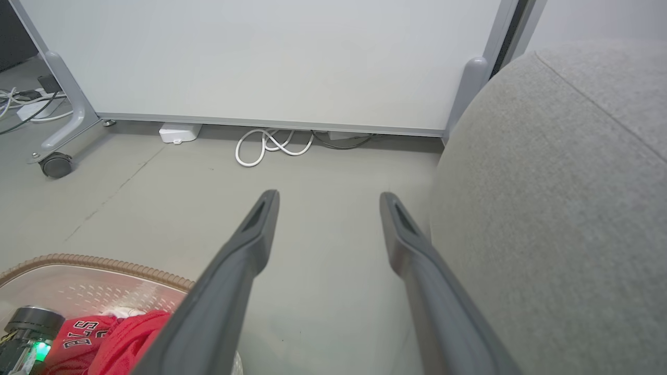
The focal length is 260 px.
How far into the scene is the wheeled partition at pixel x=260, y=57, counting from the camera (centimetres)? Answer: about 52.9 centimetres
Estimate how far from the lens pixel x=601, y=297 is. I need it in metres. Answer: about 0.099 metres
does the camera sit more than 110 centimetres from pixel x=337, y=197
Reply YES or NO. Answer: NO
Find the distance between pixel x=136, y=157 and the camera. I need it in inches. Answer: about 26.2 inches
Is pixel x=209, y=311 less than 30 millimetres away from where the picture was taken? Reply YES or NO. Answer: NO
